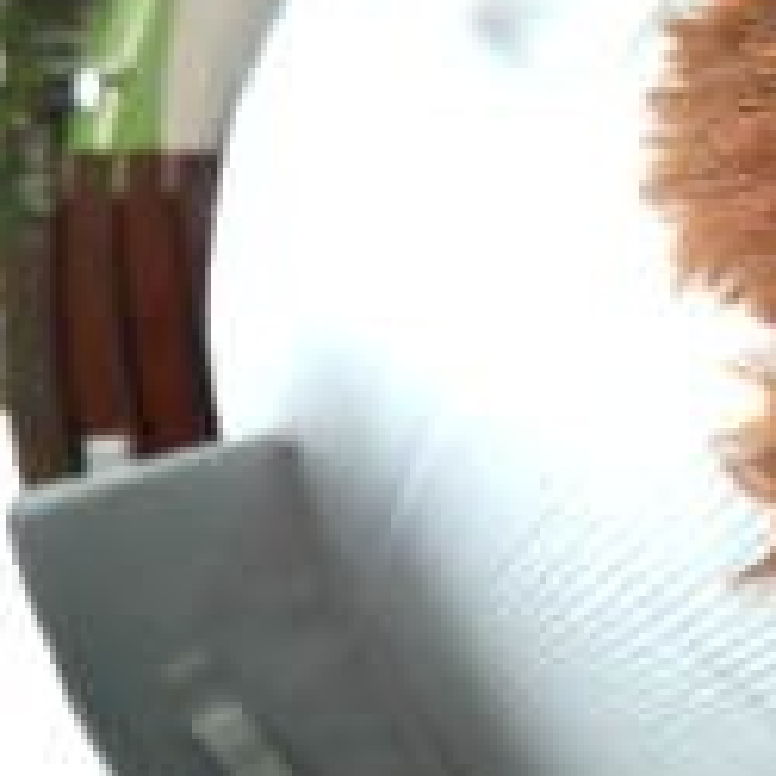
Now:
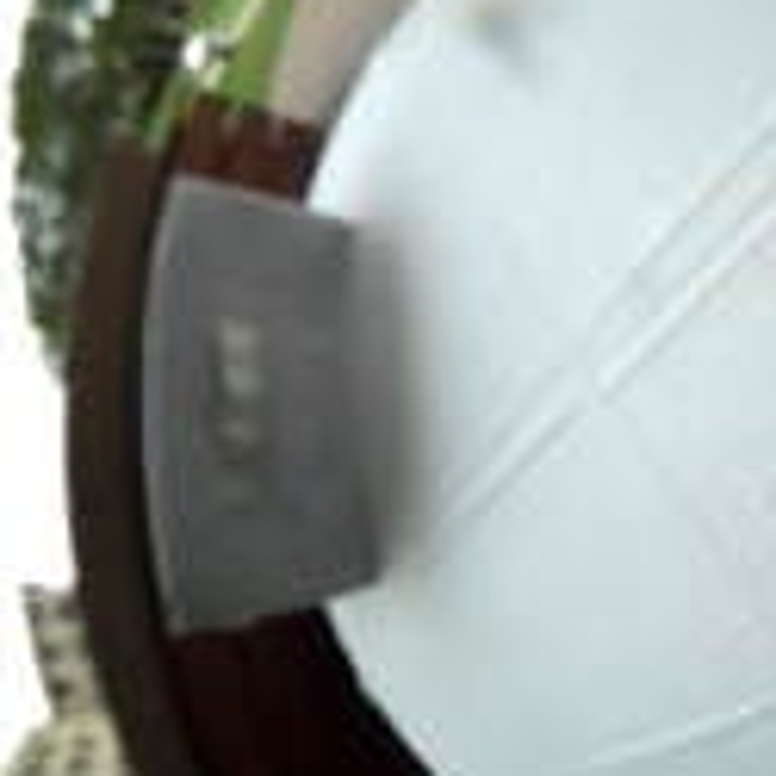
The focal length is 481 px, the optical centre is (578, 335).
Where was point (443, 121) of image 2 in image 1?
[459, 332]
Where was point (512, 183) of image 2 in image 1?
[718, 546]
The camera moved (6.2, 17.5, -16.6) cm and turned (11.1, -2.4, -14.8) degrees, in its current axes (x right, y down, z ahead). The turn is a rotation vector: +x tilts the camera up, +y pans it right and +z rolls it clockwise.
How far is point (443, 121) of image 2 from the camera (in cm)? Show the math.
Match in image 1: (459, 332)
Lens distortion: too large to triangulate
Depth ≈ 32.3 cm
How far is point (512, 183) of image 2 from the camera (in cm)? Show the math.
Match in image 1: (718, 546)
Lens distortion: too large to triangulate
Depth ≈ 27.1 cm
